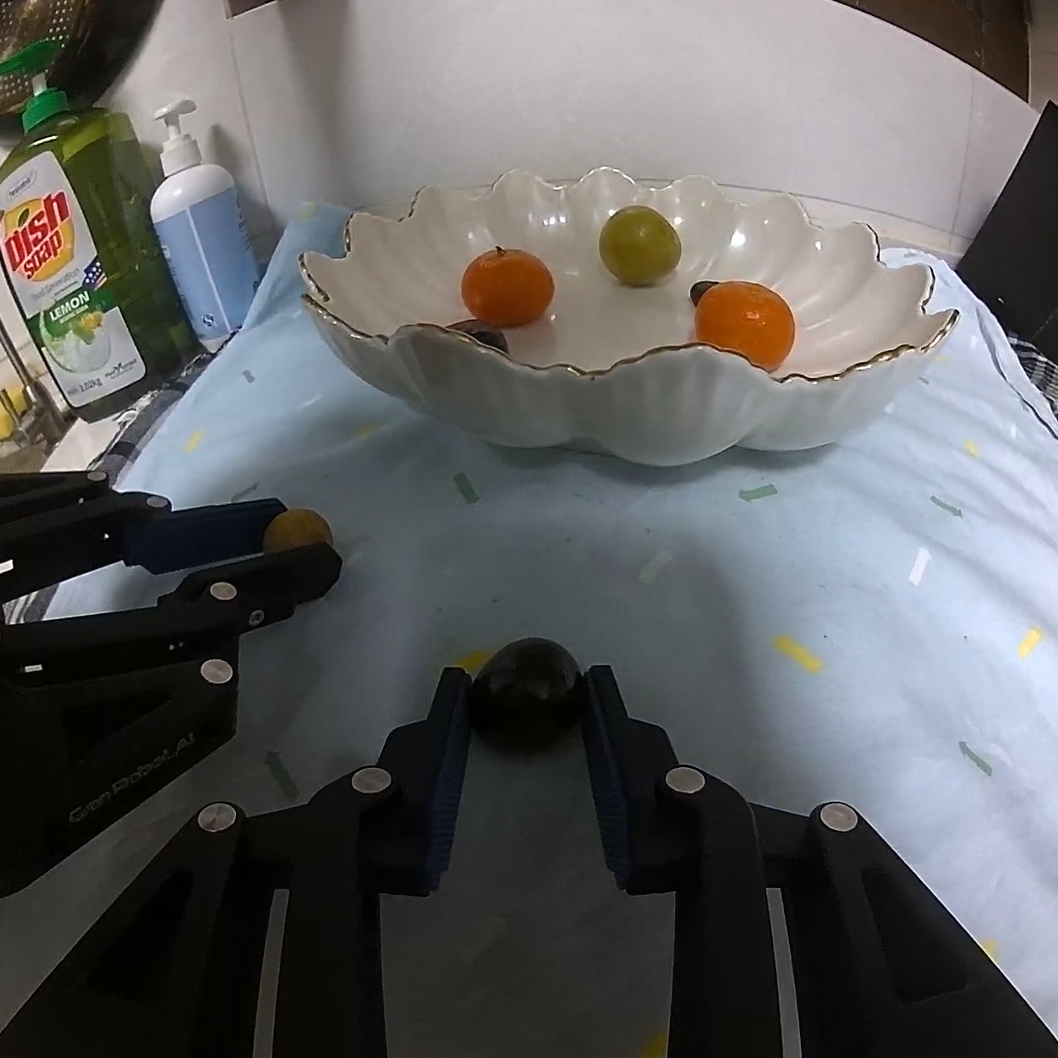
If this photo were flipped horizontally, left to right, would the green dish soap bottle at <106, 323> be on the left or right side of the green fruit at <638, 243>? Answer: right
To stop the green fruit at <638, 243> from being pushed sideways into the green dish soap bottle at <106, 323>, which side of the green fruit at <638, 243> should a stopper go on, right or left, as the camera sees it? Answer: left
Would the part of the light blue cloth at <868, 704> be in the half of this photo touching the neighbouring image if the neighbour went on the left? Answer: no
Suppose someone stood far beyond both objects, looking straight back toward the camera. Which would be farther from them, the dark round fruit at <525, 697> or the green fruit at <638, 243>? Answer: the dark round fruit
